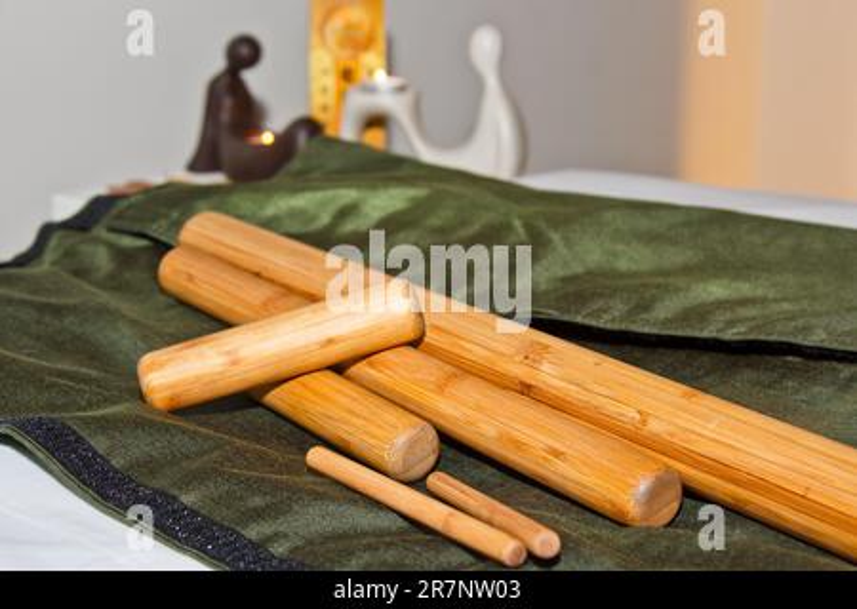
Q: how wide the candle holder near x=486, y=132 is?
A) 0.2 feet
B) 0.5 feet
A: B
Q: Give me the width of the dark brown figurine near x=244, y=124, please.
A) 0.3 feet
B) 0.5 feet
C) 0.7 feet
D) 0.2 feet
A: B
